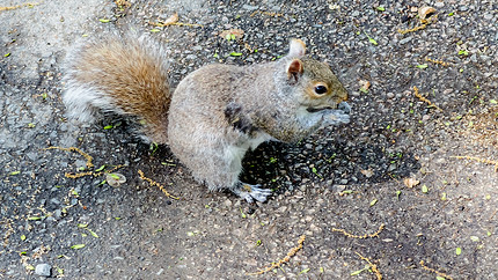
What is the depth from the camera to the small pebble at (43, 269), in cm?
220.9
